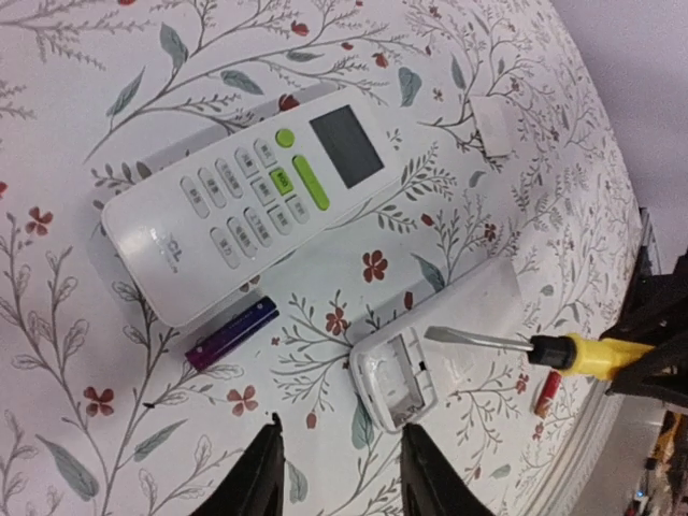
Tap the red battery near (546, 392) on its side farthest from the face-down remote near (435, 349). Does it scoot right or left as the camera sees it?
left
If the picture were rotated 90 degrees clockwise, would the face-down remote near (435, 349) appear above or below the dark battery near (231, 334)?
below
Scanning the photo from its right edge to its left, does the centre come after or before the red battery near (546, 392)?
after
